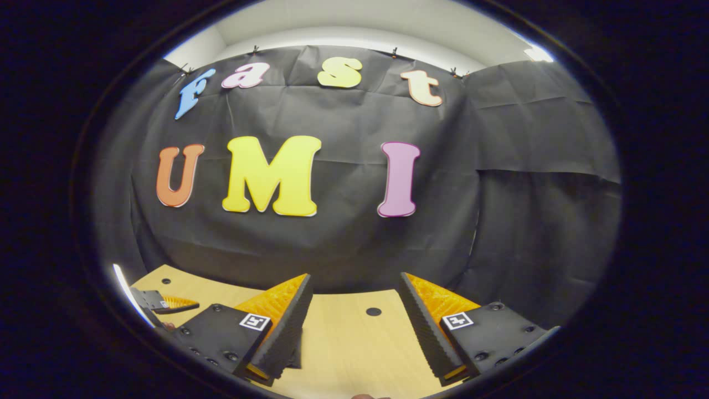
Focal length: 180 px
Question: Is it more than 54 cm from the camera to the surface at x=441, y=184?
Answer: yes

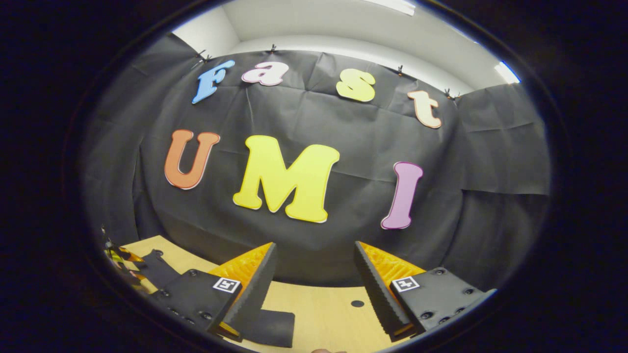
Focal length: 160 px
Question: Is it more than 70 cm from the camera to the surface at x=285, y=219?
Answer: no

